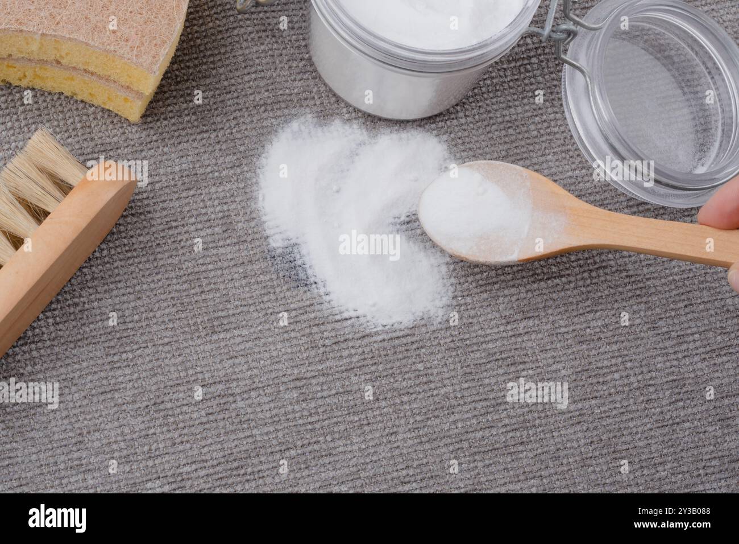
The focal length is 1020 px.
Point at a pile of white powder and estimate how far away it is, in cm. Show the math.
Position in the image: (357, 218)
Opposite edges: (295, 122), (430, 317)
Apparent size = √((430 - 295)² + (317 - 122)²) = 237 px
Physical size ≈ 10.3 cm
Distance = focal length · physical size / apparent size = 1020 · 10.3 / 237 = 44.3 cm
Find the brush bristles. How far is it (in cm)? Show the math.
Position in the image: (54, 158)
Opposite edges: (31, 137), (80, 181)
Apparent size = √((80 - 31)² + (181 - 137)²) = 66 px
Physical size ≈ 2.7 cm
Distance = focal length · physical size / apparent size = 1020 · 2.7 / 66 = 41.7 cm
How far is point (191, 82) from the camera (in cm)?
44.7
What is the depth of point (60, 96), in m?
0.44
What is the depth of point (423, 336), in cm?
44.1
